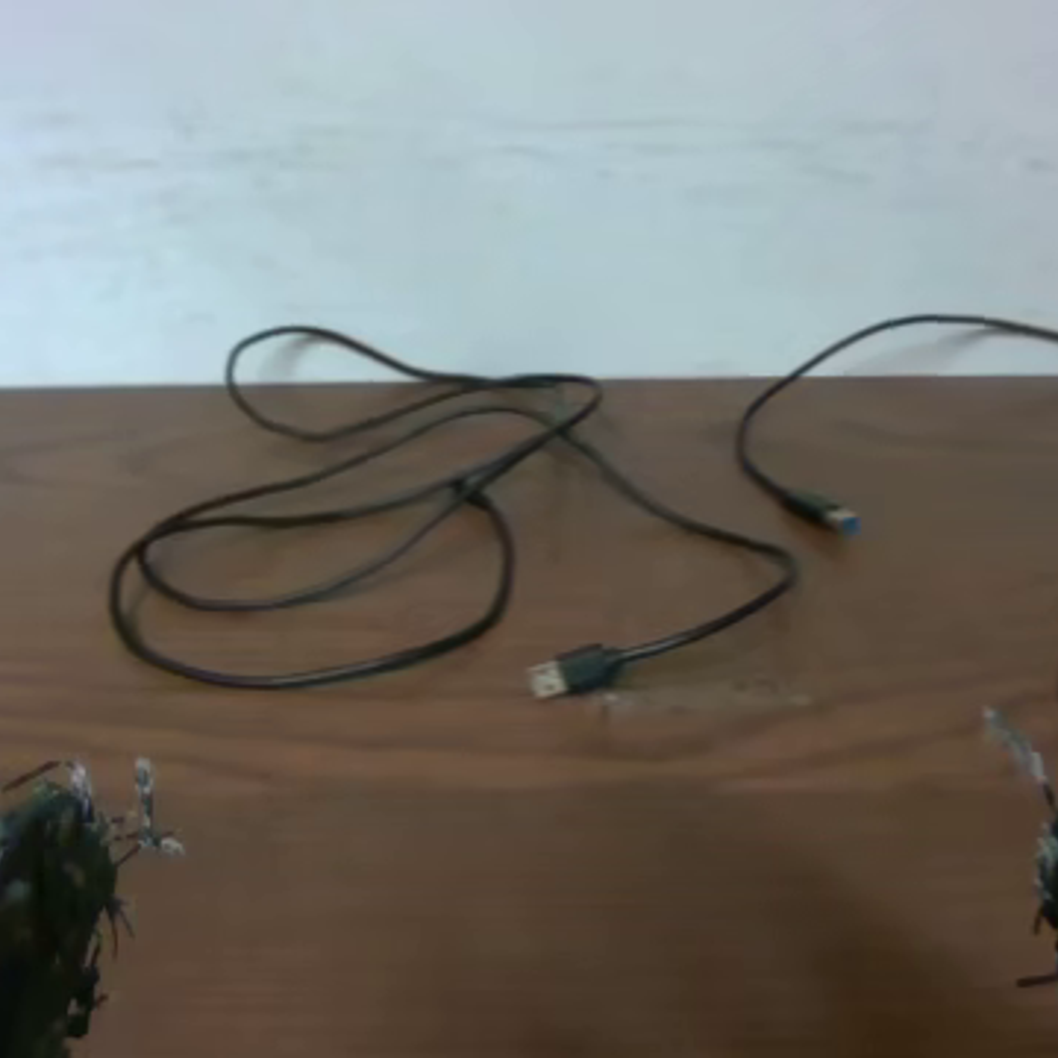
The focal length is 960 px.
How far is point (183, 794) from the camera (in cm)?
32.2
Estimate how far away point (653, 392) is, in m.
0.596
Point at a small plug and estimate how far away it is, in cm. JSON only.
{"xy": [583, 671], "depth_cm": 35.4}
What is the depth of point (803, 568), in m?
0.433
